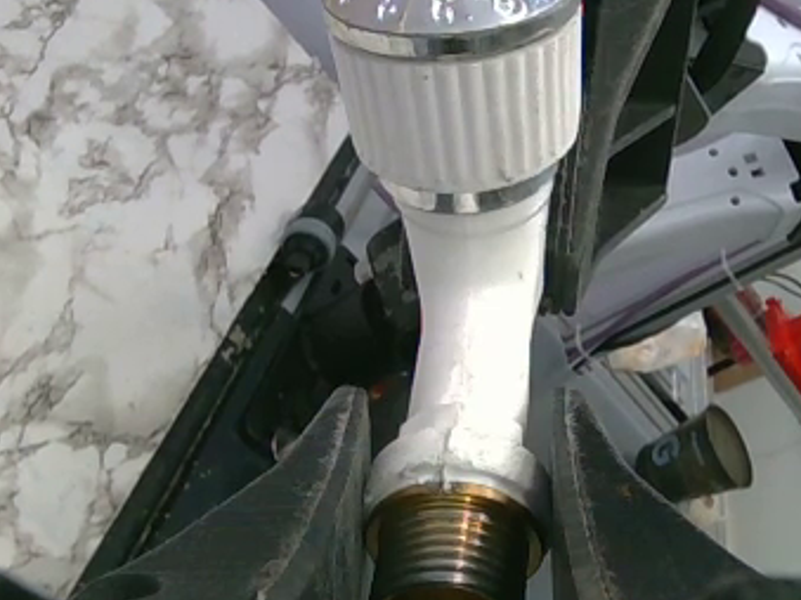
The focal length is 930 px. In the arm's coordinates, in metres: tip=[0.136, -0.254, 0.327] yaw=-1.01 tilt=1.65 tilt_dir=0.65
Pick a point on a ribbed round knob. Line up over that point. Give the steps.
Ribbed round knob: at (457, 15)
Going straight down, the gripper lands at: (466, 410)
Gap right in the image ~ -0.046 m
Gap up in the image ~ 0.018 m
Image right, in the arm's axes = (cos(yaw), sin(yaw)) = (cos(-1.01), sin(-1.01)) = (0.532, -0.847)
Image up, in the arm's axes = (-sin(yaw), cos(yaw)) = (0.847, 0.532)
Move = gap right * image right + gap up * image up = -0.046 * (0.532, -0.847) + 0.018 * (0.847, 0.532) = (-0.009, 0.049) m
New position = tip + move = (0.136, -0.254) + (-0.009, 0.049) = (0.127, -0.205) m
Length of the move = sqrt((-0.009)**2 + 0.049**2) = 0.050 m
Lined up already (within 0.02 m)? 0.050 >= 0.02, so no
